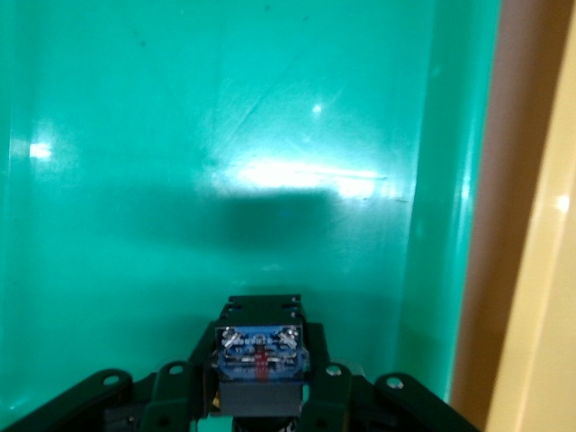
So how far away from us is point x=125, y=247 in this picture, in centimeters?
roughly 18.3 centimeters

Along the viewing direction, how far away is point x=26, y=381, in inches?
roughly 7.4 inches

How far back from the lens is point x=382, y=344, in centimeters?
roughly 18.3 centimeters

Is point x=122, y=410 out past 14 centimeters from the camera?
nope

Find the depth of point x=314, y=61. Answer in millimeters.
roughly 175 millimeters

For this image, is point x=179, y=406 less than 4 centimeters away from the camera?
nope

